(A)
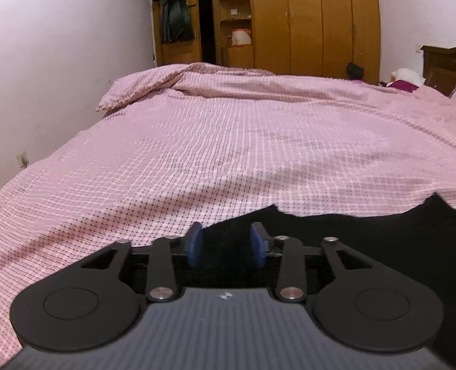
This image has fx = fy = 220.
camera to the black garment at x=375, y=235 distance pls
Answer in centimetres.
Approx. 20.4 centimeters
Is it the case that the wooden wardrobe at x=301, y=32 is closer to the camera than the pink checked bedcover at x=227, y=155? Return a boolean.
False
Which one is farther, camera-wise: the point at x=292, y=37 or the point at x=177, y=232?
The point at x=292, y=37
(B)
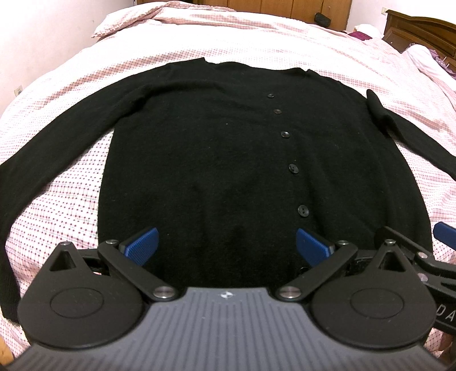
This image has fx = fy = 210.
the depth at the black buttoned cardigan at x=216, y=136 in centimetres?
Approx. 25.6 centimeters
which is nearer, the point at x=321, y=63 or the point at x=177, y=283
The point at x=177, y=283
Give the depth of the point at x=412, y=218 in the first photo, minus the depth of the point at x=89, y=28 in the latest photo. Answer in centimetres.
-124.7 centimeters
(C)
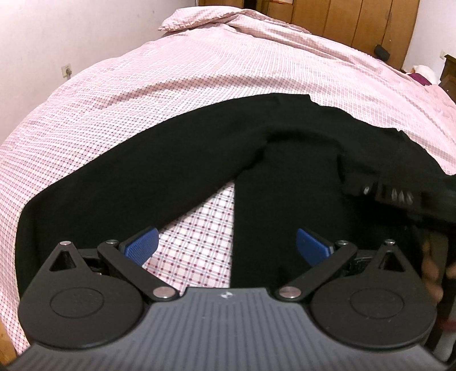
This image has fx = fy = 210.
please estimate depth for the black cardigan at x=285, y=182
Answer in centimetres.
Approx. 23.0 centimeters
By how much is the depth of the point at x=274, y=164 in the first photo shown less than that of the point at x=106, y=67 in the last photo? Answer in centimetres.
13.2 centimeters
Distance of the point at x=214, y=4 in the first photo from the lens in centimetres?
Approx. 225.2 centimeters
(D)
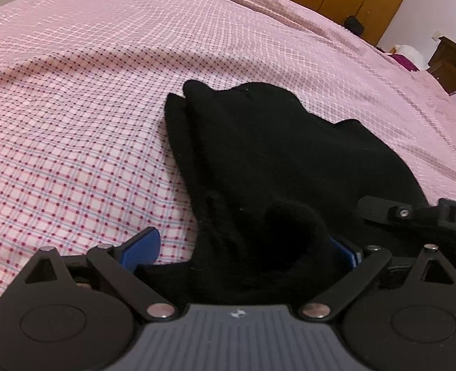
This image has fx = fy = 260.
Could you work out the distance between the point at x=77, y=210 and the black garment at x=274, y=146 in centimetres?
Approx. 14.3 centimeters
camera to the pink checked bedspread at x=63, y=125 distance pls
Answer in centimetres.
Approx. 16.3 centimeters
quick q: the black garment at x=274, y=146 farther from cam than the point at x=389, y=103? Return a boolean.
False
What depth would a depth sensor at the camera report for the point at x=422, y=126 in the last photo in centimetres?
Approx. 55.4 centimeters
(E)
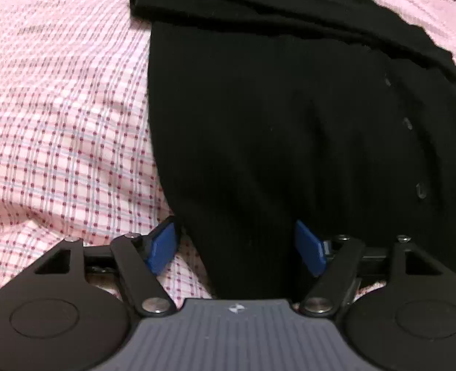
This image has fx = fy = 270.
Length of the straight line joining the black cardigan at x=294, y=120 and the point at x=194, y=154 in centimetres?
Approx. 6.4 centimeters
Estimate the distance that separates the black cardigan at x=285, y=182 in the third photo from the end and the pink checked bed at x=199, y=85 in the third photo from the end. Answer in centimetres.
Approx. 26.0 centimeters
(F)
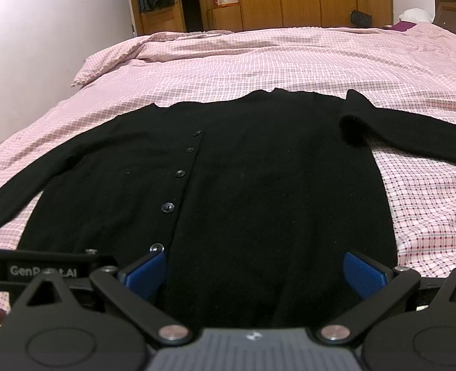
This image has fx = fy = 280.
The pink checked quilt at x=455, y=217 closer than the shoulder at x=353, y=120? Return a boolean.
True
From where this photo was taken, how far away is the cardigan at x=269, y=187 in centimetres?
Approx. 26.2 centimeters
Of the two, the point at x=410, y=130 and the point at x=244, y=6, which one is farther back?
The point at x=244, y=6
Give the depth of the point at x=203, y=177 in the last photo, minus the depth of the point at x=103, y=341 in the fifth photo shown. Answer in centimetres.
24.5 centimeters
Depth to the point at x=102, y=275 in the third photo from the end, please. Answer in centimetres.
Approx. 7.6 centimeters
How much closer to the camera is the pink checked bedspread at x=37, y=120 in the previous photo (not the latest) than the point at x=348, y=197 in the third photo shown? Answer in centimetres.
9.6 centimeters
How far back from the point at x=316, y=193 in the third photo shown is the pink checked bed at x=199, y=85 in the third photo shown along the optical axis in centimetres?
Approx. 14.8 centimeters
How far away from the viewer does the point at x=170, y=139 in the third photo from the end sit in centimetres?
Approx. 17.9 centimeters
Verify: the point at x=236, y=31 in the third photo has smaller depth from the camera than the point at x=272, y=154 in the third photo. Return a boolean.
False
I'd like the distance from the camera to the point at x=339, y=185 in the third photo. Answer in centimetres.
Approx. 23.4 centimeters
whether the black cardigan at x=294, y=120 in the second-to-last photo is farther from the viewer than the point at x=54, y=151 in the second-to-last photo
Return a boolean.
True
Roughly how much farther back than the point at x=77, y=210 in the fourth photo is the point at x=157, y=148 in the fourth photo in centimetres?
Approx. 5.0 centimeters
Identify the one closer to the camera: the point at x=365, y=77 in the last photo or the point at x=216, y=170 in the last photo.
The point at x=216, y=170 in the last photo
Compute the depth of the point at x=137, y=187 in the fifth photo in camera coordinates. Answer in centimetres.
Approx. 13.6 centimeters
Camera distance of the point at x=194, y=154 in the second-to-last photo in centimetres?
Approx. 14.1 centimeters
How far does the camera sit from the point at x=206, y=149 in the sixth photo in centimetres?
Approx. 33.6 centimeters
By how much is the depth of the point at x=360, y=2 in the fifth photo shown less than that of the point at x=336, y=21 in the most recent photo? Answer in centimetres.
198.5 centimeters
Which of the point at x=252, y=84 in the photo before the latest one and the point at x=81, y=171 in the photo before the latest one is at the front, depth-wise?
The point at x=81, y=171 in the photo before the latest one
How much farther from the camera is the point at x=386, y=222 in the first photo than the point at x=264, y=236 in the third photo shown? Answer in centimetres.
2.9 centimeters
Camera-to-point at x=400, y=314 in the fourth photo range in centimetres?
Approx. 5.1 centimeters
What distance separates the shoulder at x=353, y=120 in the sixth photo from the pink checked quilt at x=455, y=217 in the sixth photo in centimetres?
Approx. 17.3 centimeters
